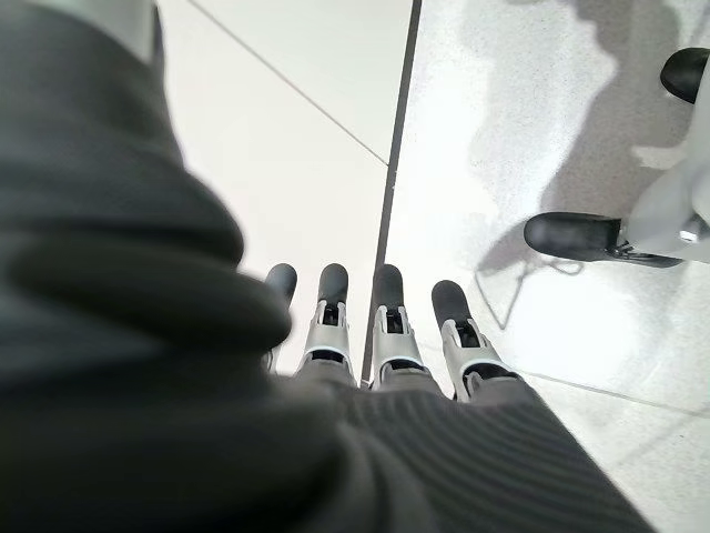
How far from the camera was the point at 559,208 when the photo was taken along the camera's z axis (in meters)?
0.516

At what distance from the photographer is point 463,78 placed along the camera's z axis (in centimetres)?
59.9

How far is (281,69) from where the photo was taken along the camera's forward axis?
12.83 inches

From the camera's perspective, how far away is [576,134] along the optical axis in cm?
51.2

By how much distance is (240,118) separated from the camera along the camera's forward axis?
0.958ft

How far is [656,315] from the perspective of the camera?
0.448 metres

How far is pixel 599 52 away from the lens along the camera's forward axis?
1.647 feet

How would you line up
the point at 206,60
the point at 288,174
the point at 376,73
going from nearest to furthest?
the point at 206,60
the point at 288,174
the point at 376,73

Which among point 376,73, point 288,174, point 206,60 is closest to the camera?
point 206,60

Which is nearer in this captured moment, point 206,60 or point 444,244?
point 206,60

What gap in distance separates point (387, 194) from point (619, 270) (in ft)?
1.213

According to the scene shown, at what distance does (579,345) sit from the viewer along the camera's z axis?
489 millimetres

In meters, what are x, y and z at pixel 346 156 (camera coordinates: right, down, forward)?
(0.027, -0.160, 0.457)

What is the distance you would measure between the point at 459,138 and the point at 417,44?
21.5 centimetres

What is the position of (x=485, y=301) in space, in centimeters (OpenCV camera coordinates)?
(26.8, 5.2, 55.7)

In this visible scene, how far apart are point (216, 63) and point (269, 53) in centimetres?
7.0

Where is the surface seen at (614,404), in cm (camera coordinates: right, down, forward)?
(40.8, 19.0, 46.2)

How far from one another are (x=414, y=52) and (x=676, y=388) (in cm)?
68.9

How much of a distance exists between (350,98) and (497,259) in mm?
351

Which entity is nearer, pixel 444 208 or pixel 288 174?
pixel 288 174

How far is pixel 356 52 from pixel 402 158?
0.237m

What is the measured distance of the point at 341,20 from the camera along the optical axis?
1.328 ft

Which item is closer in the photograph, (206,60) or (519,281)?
(206,60)
